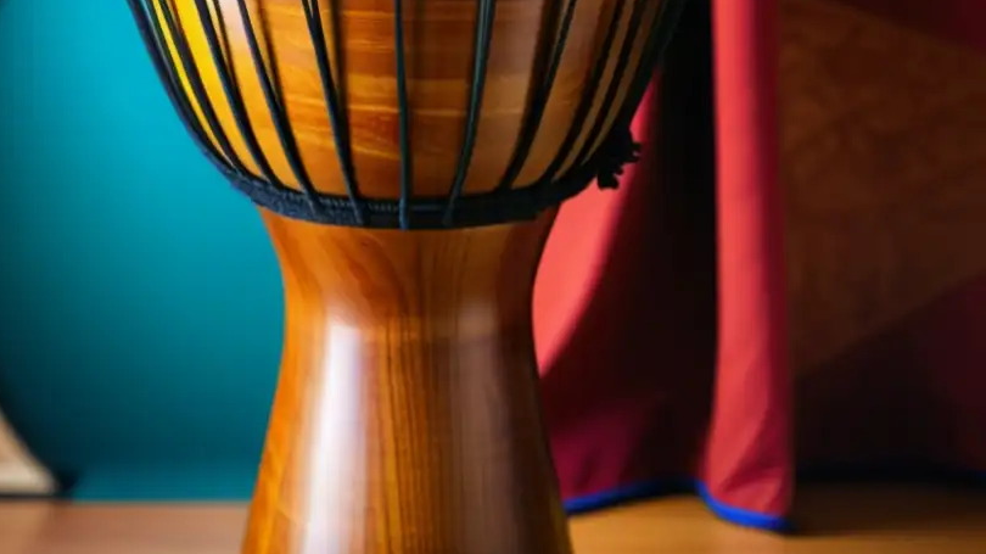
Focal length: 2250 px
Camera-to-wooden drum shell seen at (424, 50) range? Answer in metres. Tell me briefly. It's roughly 1.18 meters from the lens.
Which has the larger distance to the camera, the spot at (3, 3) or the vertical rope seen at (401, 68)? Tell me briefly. My answer is the spot at (3, 3).
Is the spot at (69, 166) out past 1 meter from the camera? yep
